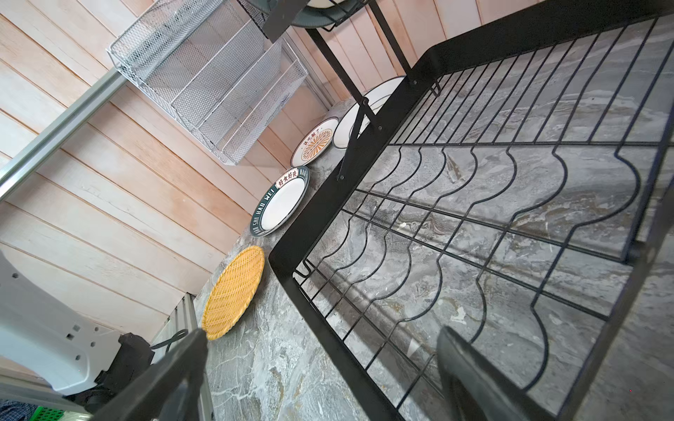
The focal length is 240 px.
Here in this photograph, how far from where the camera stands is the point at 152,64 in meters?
0.521

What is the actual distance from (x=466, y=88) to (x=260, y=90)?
0.469 metres

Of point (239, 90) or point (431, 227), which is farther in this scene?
point (239, 90)

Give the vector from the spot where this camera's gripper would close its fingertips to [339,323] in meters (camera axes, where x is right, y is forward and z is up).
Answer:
(0.023, 0.183, -0.079)

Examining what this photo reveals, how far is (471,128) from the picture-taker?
0.302 m

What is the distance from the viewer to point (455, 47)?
350 mm

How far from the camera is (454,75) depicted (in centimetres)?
40.9

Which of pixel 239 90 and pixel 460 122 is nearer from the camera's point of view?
pixel 460 122

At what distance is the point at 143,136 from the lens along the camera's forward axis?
0.590m

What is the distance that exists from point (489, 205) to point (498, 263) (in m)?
0.061

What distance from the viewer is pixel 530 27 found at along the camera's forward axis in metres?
0.279

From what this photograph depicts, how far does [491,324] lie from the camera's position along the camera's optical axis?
18.3 cm

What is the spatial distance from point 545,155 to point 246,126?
57.3cm

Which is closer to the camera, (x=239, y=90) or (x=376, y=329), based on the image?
(x=376, y=329)

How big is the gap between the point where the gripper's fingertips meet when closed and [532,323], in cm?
17.3

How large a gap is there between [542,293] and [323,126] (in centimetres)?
62.9

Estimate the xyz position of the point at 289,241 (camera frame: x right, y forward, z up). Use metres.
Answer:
(-0.044, 0.338, -0.046)

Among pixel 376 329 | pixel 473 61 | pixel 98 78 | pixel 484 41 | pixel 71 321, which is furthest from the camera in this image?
pixel 98 78

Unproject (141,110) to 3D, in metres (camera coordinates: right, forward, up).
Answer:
(-0.440, 0.581, 0.223)

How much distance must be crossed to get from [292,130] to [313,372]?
68.4 centimetres

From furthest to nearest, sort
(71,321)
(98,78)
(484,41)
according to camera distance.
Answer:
(98,78), (484,41), (71,321)

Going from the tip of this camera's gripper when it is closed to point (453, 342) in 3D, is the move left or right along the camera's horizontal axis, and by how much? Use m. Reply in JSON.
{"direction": "right", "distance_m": 0.048}

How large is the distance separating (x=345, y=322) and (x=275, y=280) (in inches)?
7.24

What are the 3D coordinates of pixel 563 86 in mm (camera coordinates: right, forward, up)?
(267, 258, 123)

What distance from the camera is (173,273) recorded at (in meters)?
0.661

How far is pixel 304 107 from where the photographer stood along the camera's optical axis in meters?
0.811

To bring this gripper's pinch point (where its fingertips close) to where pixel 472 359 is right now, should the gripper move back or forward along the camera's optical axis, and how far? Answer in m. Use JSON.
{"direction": "back", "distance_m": 0.021}
